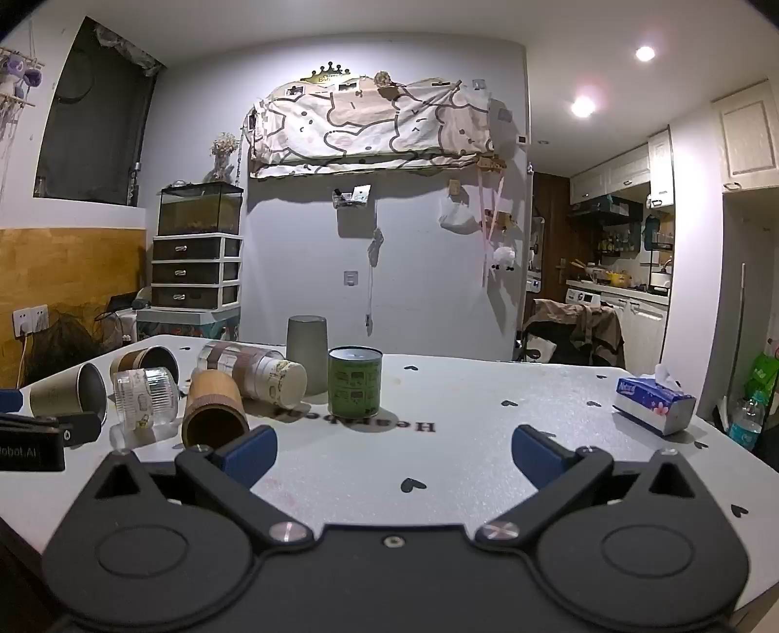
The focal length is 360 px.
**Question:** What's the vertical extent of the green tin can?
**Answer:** approx. 80 mm

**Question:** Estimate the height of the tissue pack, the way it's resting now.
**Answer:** approx. 63 mm

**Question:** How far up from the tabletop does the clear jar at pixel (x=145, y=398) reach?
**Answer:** approx. 73 mm

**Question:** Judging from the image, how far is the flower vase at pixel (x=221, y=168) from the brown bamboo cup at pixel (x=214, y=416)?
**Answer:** approx. 1268 mm

